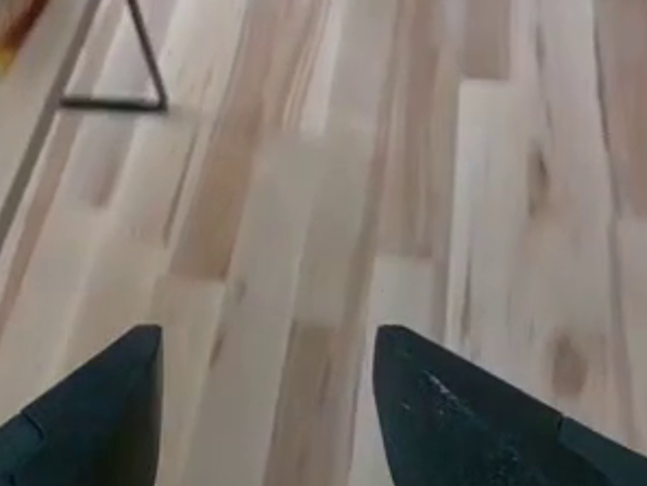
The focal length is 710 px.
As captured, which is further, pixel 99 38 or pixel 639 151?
pixel 99 38

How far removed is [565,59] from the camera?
51.9 centimetres

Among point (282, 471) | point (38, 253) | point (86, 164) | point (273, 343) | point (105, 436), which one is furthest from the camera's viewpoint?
point (86, 164)

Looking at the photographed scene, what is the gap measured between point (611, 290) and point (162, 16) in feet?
1.257

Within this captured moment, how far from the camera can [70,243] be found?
45.7cm

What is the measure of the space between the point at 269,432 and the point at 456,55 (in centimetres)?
30.0

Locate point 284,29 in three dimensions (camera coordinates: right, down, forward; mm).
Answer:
(-32, -165, 545)

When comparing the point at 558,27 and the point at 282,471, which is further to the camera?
the point at 558,27

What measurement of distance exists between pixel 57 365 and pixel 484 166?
0.982ft

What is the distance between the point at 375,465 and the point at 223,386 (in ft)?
0.311

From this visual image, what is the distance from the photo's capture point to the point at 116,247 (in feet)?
1.489

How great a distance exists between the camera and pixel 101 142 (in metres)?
0.498

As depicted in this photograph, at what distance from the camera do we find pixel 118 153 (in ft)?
1.613

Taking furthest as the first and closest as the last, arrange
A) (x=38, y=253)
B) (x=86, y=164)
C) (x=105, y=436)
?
(x=86, y=164), (x=38, y=253), (x=105, y=436)

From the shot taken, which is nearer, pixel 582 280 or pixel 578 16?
pixel 582 280

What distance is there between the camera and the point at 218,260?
17.64 inches

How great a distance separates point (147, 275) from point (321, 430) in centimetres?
14.7

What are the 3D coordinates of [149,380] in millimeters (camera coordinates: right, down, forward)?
(-22, 17, 86)

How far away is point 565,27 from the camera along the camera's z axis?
53.5 centimetres

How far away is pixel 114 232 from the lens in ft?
1.508

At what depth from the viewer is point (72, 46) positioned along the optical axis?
0.347m

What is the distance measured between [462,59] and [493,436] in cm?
48.1

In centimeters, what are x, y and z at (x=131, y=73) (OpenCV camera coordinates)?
(-14.8, -13.2, 52.9)
